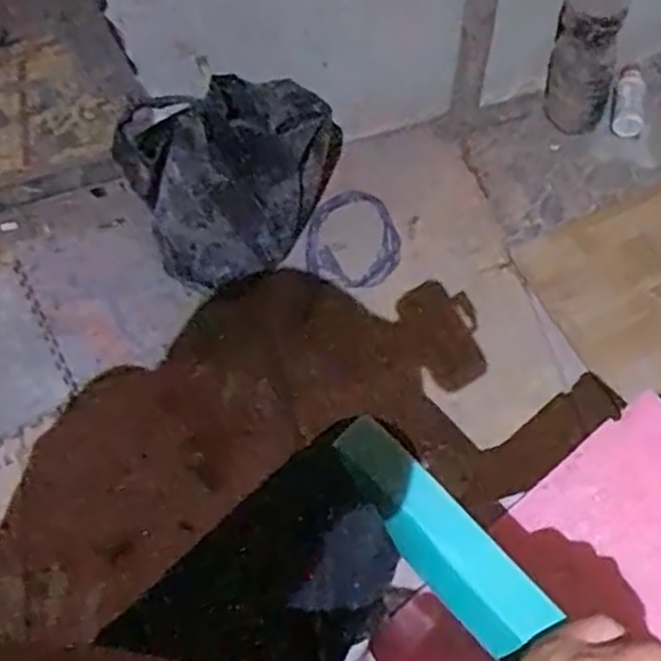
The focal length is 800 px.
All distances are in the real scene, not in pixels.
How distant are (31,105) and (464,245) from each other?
0.812 meters

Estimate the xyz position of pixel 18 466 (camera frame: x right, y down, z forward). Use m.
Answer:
(-0.441, 0.192, 1.198)

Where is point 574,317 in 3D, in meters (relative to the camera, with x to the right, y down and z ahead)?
(0.377, -0.021, 1.205)

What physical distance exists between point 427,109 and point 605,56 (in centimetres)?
30.3

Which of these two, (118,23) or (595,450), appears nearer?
(595,450)

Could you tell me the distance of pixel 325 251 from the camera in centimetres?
129.4

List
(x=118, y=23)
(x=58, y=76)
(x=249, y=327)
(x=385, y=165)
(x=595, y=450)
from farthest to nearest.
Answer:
(x=58, y=76)
(x=385, y=165)
(x=249, y=327)
(x=118, y=23)
(x=595, y=450)

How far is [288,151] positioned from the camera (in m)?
1.125

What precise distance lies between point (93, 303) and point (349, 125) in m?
0.508

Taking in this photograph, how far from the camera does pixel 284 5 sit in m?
1.114

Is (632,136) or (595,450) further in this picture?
(632,136)

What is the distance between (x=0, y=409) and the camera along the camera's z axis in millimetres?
1239

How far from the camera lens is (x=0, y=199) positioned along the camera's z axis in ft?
4.572

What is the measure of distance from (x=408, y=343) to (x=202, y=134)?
0.434 m

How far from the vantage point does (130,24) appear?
44.85 inches

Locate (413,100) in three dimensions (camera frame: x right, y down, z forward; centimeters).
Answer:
(14.1, -39.0, 133.1)

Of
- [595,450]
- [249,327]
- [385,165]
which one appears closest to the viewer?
[595,450]

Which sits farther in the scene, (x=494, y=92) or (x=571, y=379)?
(x=494, y=92)

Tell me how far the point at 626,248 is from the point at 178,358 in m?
0.725

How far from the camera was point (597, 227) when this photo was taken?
1.272 m

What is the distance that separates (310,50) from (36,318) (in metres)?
0.597

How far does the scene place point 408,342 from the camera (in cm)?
121.6

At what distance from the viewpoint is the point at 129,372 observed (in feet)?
4.123
